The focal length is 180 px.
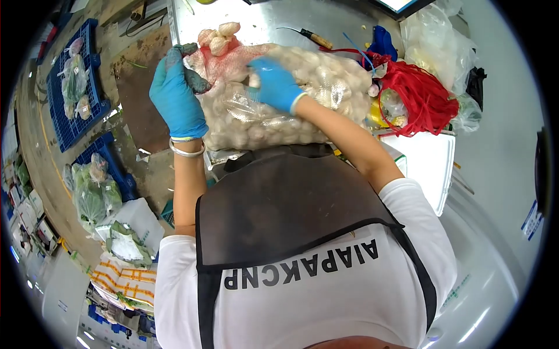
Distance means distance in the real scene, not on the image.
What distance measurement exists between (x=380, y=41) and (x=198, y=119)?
659 millimetres

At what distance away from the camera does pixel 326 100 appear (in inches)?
14.78

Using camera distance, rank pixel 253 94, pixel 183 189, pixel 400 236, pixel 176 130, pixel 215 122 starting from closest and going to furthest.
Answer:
pixel 400 236 < pixel 176 130 < pixel 183 189 < pixel 253 94 < pixel 215 122

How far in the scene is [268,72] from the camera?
0.32 meters

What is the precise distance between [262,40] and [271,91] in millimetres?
256

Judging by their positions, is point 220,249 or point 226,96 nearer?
point 220,249

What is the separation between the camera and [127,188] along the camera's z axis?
1.28m

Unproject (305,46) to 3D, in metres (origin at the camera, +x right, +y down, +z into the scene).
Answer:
(0.093, -0.391, 0.449)

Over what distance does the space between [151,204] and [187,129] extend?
1.78 meters

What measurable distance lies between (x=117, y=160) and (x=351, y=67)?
76.83 inches

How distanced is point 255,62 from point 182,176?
266mm

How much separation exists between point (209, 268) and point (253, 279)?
1.98 inches

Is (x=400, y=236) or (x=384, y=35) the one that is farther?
(x=384, y=35)

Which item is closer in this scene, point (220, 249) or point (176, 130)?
point (220, 249)

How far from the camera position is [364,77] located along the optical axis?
37.5 centimetres

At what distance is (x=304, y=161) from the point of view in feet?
0.88

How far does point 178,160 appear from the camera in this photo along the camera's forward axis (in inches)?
9.83

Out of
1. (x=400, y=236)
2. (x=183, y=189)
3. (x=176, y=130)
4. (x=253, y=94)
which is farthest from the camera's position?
(x=253, y=94)

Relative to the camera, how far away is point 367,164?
326 mm

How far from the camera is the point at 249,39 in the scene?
0.43 metres

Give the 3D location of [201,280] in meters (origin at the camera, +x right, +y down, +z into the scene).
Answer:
(-0.080, 0.116, 0.156)

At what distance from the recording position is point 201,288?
149 mm

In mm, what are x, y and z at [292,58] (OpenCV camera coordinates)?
(40, -273, 365)
